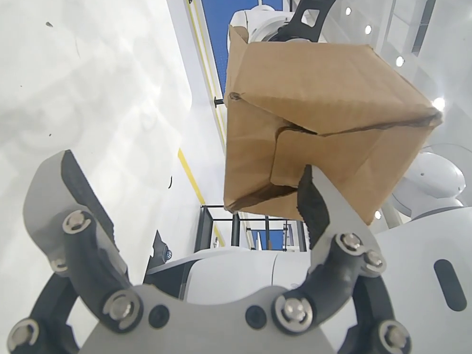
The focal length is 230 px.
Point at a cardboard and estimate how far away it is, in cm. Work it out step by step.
Pixel: (328, 106)
Opposite edges: (227, 118), (422, 144)
Apparent size = √((422 − 227)² + (144 − 118)²) = 197 px
True size ≈ 9.2 cm
Distance from the camera = focal length × true size ÷ apparent size = 230 × 9.2 ÷ 197 = 10.7 cm
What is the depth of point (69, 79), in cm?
23.1
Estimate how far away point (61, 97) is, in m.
0.220
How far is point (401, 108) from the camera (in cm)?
9.6
